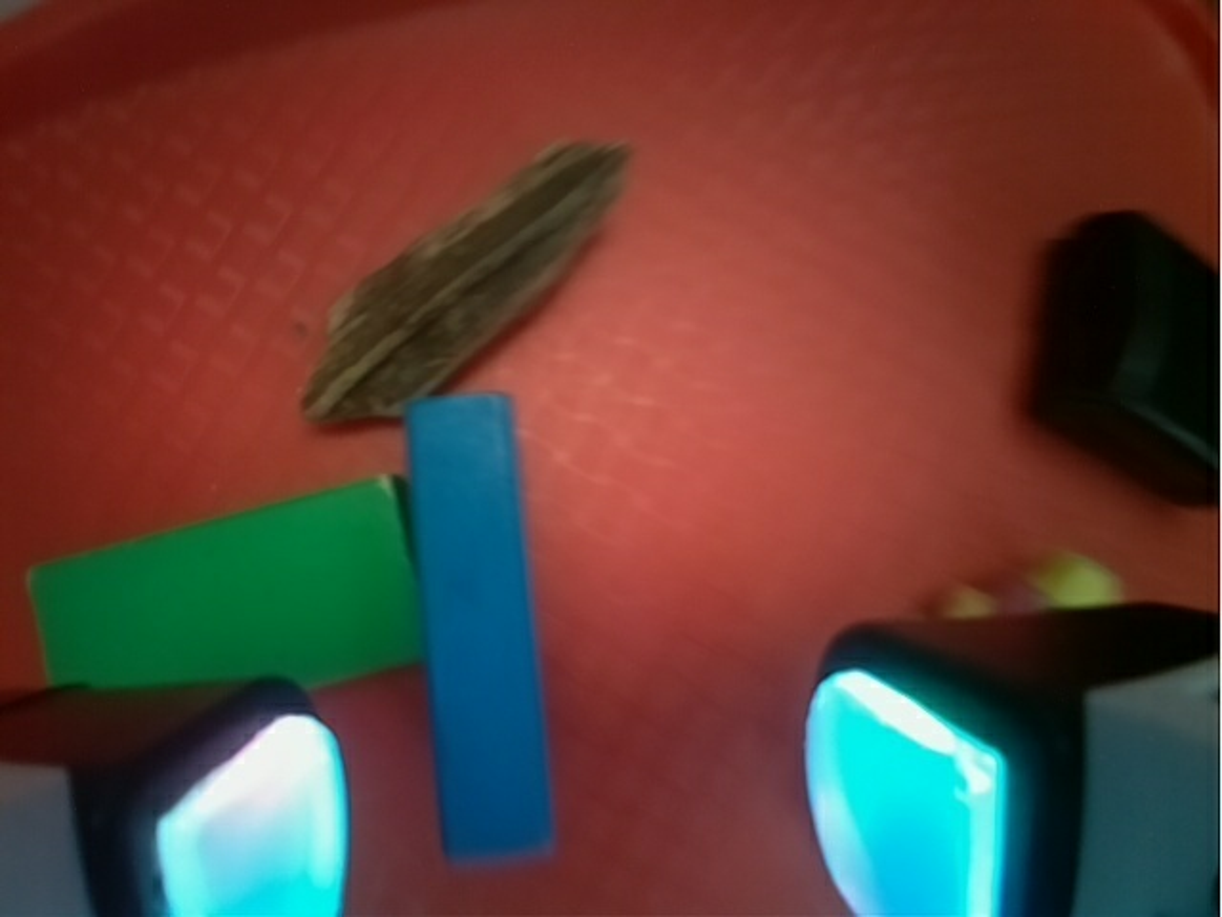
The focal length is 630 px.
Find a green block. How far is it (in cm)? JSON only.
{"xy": [294, 591], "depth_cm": 9.8}
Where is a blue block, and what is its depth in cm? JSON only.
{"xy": [482, 648], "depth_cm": 8.4}
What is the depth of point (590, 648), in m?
0.11
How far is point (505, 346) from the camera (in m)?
0.12
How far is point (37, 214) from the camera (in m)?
0.11
